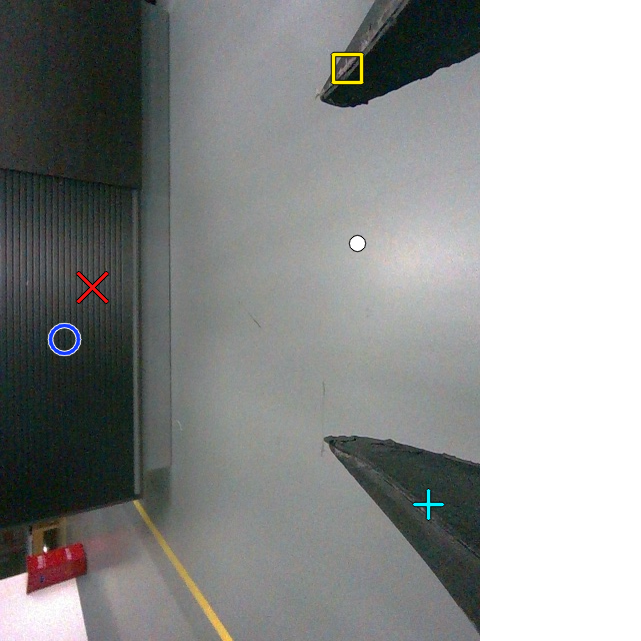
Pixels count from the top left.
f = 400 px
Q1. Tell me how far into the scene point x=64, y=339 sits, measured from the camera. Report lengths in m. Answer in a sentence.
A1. Its depth is about 1.47 m.

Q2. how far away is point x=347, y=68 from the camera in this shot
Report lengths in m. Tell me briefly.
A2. 0.09 m, roughly.

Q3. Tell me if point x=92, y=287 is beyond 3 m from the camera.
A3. no

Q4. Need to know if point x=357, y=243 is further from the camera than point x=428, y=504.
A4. yes

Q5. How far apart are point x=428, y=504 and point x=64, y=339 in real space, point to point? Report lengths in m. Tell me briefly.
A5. Somewhere around 1.57 m.

